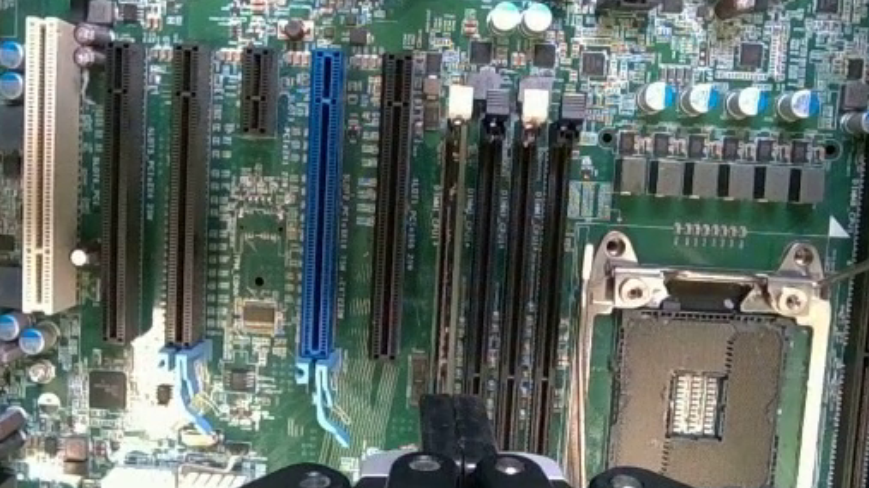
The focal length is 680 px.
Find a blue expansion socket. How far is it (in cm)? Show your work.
Location: (319, 360)
Edges: (318, 50), (323, 427)
Apparent size = √((323 − 318)² + (427 − 50)²) = 377 px
True size ≈ 10.8 cm
Distance = focal length × true size ÷ apparent size = 680 × 10.8 ÷ 377 = 19.5 cm
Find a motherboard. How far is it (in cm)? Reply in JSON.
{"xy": [331, 168], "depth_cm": 19.7}
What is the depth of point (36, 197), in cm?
19.2
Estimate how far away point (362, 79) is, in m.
0.201
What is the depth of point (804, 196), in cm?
19.3
